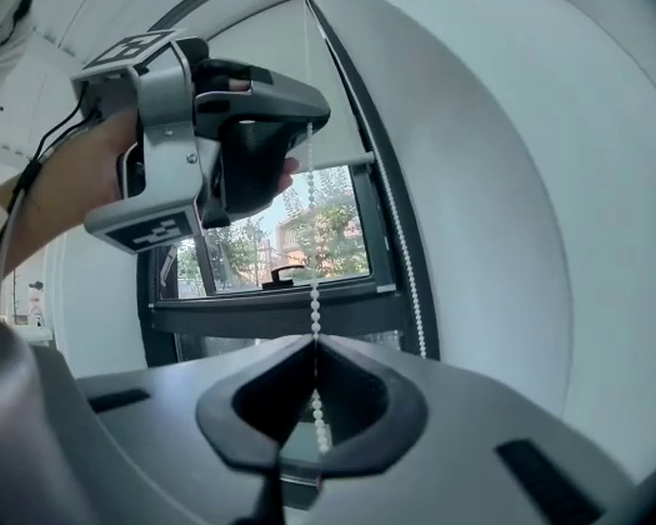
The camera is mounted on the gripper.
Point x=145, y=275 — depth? 17.9 in.
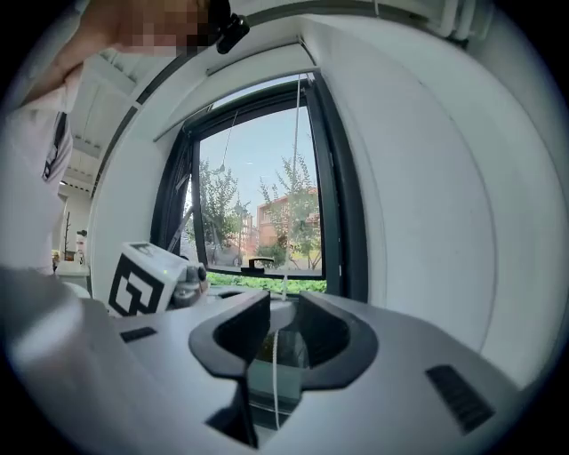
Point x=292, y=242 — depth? 21.3 in.
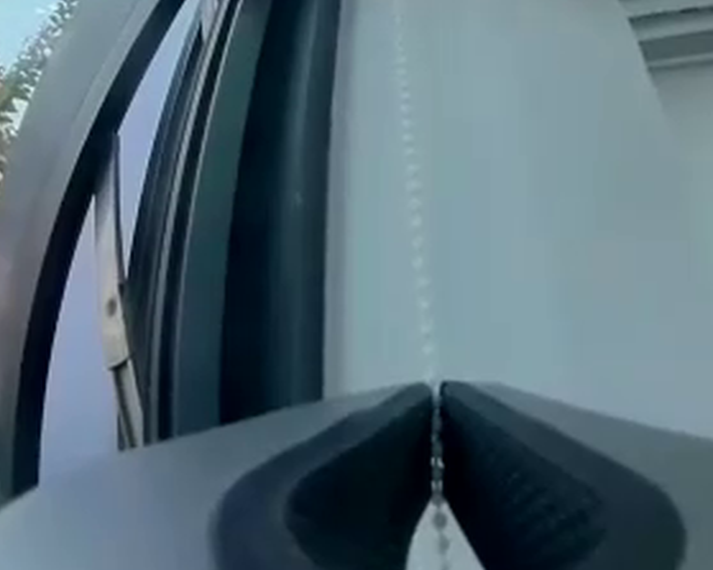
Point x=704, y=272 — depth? 6.0 in.
